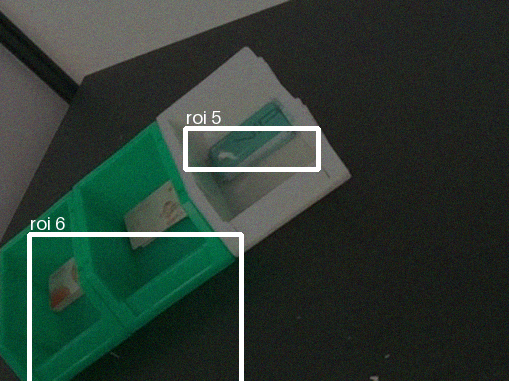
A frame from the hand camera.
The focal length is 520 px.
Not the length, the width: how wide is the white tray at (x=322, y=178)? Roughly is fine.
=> Roughly 0.12m.
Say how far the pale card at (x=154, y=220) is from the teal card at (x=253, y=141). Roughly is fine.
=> Roughly 0.14m.
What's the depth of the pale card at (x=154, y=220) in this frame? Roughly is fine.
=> Roughly 0.57m.
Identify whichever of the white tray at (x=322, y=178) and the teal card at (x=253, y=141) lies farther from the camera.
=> The teal card.
